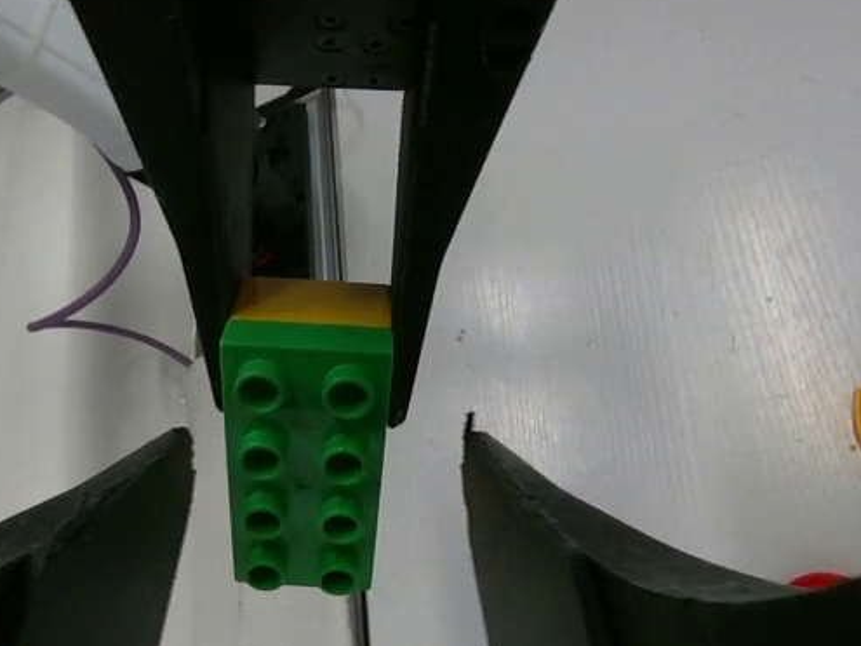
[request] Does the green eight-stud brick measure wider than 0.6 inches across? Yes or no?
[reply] Yes.
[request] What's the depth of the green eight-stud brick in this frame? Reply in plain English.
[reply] In camera coordinates, the green eight-stud brick has a depth of 5.2 inches.
